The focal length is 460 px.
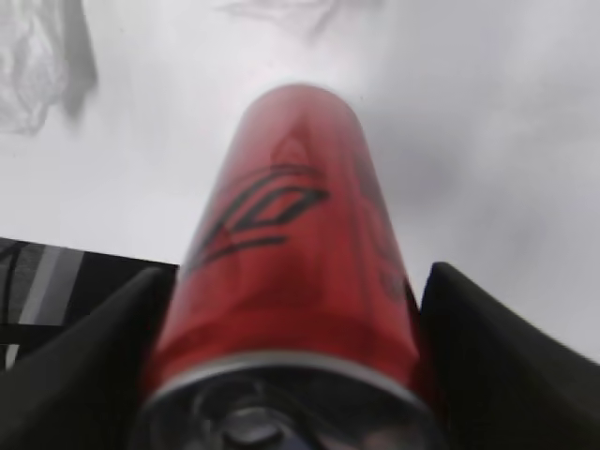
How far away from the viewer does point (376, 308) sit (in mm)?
81

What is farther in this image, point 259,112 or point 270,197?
point 259,112

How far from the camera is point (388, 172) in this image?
0.667 ft

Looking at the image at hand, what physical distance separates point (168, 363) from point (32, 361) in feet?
0.081

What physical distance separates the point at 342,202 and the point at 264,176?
21 millimetres

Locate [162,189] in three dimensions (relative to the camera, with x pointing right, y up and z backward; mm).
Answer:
(-64, 8, -212)

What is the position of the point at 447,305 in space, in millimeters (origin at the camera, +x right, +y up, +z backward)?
(32, -21, -101)

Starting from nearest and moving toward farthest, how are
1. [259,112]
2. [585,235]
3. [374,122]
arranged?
[259,112], [374,122], [585,235]

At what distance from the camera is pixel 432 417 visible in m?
0.075

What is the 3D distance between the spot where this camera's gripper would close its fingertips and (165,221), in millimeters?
120

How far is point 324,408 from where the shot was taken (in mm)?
72

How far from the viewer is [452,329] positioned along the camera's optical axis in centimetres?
9.9

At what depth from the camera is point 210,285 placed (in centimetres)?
8.5

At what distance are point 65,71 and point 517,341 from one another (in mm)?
169

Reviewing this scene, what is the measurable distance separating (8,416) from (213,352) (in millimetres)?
28

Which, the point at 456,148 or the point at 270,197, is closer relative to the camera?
the point at 270,197

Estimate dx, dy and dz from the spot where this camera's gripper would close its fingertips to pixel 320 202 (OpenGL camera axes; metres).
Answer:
(0.005, 0.027, 0.018)

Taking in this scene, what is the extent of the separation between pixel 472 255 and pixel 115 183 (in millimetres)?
172

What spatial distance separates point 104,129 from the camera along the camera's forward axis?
0.652 feet

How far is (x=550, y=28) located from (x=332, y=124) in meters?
0.093

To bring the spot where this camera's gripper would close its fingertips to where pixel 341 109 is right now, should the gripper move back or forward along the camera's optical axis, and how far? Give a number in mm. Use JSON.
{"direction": "forward", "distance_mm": 56}

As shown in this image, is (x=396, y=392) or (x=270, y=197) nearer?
(x=396, y=392)

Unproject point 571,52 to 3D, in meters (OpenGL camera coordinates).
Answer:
(0.102, 0.059, -0.176)

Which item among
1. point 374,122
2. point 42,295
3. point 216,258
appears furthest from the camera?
point 42,295

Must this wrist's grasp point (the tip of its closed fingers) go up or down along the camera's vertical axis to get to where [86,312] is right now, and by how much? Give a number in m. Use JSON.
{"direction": "down", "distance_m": 0.093}

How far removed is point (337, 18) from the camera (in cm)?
17.2

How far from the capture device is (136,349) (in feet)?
0.323
